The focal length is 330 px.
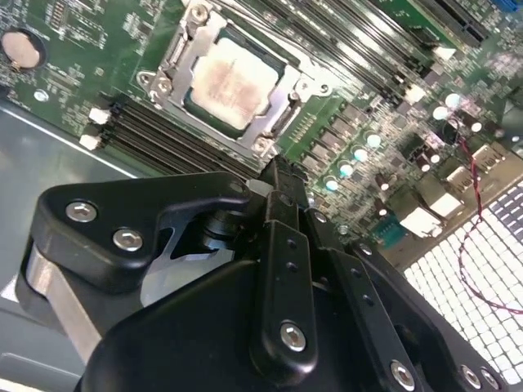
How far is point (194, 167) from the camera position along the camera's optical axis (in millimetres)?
227

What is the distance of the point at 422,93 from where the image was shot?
6.99 inches

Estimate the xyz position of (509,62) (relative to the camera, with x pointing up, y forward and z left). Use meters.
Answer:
(0.075, 0.183, -0.143)

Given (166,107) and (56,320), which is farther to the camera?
(166,107)

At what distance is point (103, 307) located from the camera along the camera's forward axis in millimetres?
64

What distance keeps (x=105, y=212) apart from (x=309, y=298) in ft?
0.166

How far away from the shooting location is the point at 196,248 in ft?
0.348

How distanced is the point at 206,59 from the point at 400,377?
17.3 centimetres

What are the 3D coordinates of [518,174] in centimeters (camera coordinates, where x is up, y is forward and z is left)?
(1.2, 18.5, -15.0)

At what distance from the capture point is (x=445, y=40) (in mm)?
154

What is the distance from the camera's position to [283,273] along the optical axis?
0.078 metres

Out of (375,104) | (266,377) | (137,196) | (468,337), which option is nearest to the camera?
(266,377)

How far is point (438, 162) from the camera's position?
8.55 inches

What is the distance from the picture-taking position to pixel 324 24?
0.175m

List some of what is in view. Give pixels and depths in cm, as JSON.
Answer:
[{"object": "cpu cover", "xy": [276, 110], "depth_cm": 19.8}]

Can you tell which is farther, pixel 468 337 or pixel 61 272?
pixel 468 337

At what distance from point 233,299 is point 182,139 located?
0.530 feet

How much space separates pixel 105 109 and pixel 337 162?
0.151 meters
